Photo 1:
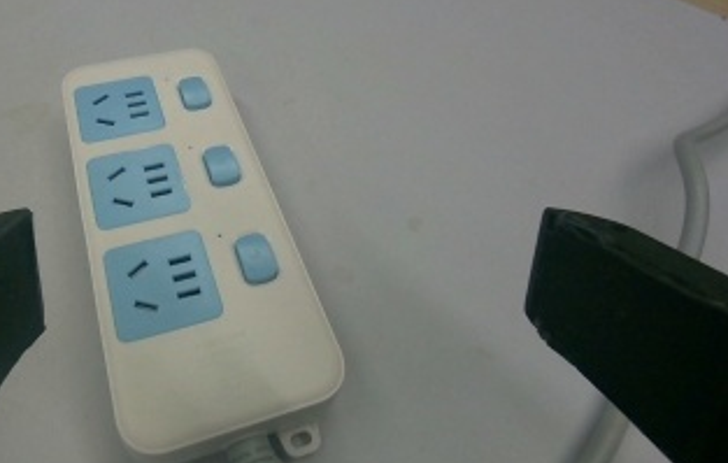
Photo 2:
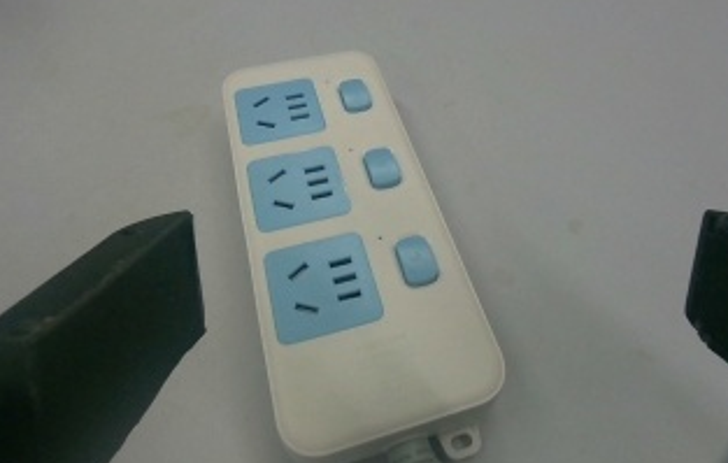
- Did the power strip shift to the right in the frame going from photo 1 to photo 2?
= yes
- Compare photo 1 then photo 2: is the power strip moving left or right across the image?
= right
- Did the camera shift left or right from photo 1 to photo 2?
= left
